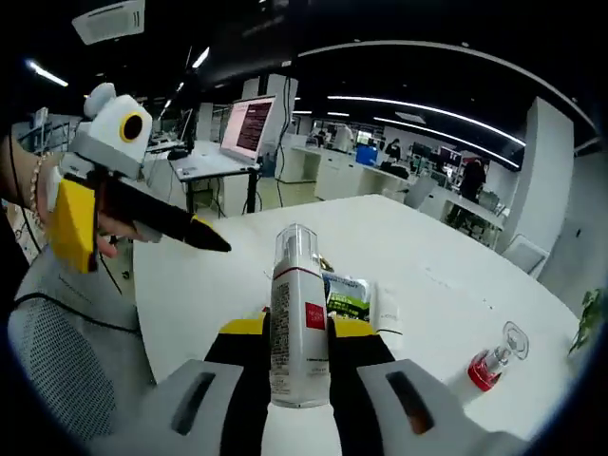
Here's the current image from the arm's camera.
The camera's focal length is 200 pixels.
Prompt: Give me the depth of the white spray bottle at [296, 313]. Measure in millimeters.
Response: 101 millimeters

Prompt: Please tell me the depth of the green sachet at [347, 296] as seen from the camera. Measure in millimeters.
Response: 338 millimeters

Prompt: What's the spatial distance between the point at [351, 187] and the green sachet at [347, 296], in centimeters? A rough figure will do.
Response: 254 centimeters

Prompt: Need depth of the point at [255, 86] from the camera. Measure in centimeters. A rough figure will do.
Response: 384 centimeters

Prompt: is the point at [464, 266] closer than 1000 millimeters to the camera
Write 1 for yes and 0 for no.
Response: 1

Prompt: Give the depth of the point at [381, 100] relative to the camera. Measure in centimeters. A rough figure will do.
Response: 408 centimeters

